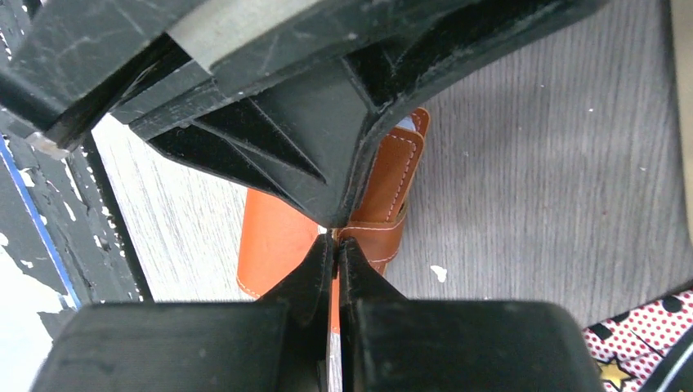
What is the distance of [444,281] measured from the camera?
182 mm

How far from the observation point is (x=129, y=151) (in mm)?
199

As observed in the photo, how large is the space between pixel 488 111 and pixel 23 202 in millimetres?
290

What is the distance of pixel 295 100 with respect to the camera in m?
0.08

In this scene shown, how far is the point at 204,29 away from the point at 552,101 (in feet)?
0.46

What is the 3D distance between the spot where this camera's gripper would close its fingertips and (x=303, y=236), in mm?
16

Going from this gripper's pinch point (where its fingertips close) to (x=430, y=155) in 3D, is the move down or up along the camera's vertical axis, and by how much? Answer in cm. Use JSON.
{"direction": "up", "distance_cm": 3.8}

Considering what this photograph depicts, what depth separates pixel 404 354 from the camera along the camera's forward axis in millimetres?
31

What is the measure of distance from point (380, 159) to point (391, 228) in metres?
0.03

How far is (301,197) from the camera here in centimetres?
12.4

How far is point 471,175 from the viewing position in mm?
158

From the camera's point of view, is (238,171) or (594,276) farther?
(594,276)

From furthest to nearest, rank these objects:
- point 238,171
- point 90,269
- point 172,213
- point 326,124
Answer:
point 90,269, point 172,213, point 238,171, point 326,124

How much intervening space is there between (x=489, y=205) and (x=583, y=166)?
4.0 centimetres

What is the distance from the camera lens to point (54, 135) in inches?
2.54

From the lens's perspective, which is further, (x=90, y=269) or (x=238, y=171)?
(x=90, y=269)

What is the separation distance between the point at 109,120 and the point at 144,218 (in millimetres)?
60

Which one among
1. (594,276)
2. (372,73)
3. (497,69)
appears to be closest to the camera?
(372,73)

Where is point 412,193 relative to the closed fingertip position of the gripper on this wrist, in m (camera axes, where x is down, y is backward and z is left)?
(-0.022, -0.019, -0.036)

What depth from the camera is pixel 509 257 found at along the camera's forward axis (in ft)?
0.55

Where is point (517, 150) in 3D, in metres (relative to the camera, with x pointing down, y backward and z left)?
(-0.021, -0.150, -0.075)

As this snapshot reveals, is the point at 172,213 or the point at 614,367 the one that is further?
the point at 172,213

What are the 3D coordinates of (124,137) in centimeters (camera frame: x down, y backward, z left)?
(-3.5, -19.6, 12.2)

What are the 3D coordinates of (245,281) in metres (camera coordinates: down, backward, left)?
(0.039, -0.169, 0.046)

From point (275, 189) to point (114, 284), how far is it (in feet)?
0.64

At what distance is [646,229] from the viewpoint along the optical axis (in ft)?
0.49

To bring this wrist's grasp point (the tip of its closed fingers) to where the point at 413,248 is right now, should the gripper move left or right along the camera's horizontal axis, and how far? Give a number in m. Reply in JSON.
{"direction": "right", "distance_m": 0.039}
